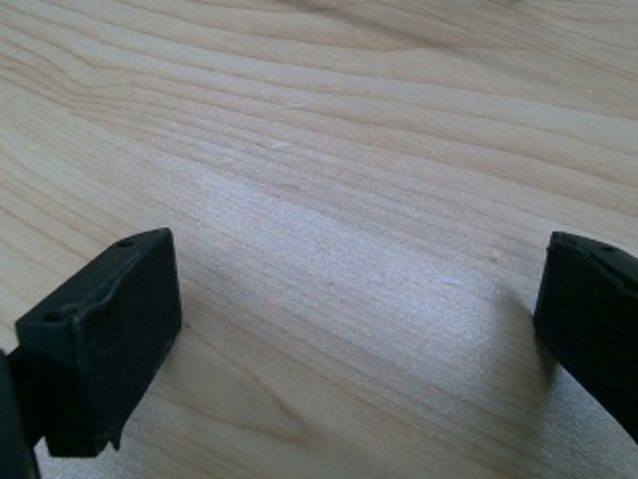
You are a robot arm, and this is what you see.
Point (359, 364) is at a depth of 10 cm.
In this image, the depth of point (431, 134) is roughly 12 cm.
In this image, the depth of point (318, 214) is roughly 11 cm.
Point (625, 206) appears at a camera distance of 11 cm.
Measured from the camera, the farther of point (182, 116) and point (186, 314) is point (182, 116).
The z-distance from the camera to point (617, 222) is 11 cm.
